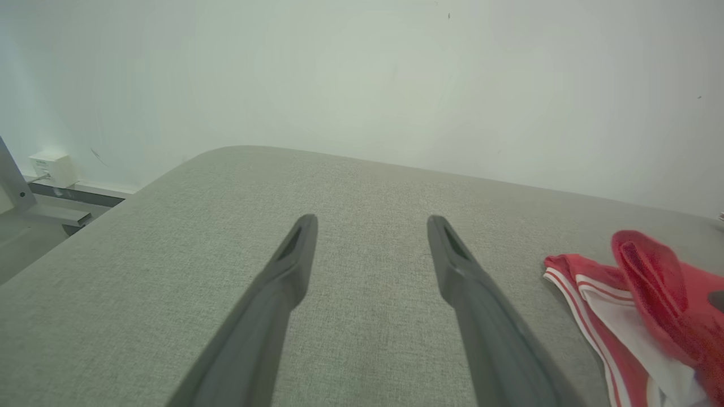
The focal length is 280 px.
What's the distance between the garment at 639,265 and the spot at 185,178 in centimeters?
Straight-line distance, the garment at 639,265 to the spot at 185,178: 48.5 centimeters.
Has the spot at 612,285 got more than 47 centimeters of space between it and the camera?
nope
Which sits further from the lens, the spot at 185,178 or the garment at 639,265?
Of the garment at 639,265 and the spot at 185,178, the more remote from the camera is the spot at 185,178.
If I drew a straight line from the spot at 316,76 to the spot at 606,65, how long would it be in centimeters?
As the crow flies, the spot at 316,76 to the spot at 606,65 is 59.7 centimeters.
Between the spot at 451,209 and the spot at 612,285, what's the distance in centimeters?
The estimated distance from the spot at 612,285 to the spot at 451,209 is 17.1 centimeters.
I'd like the distance from the camera to the spot at 558,153. Answer in centimeters.
Seen from the camera, the spot at 558,153 lies at a depth of 62.2 centimeters.
In this image, is the spot at 451,209 over 62 centimeters away from the camera?
nope
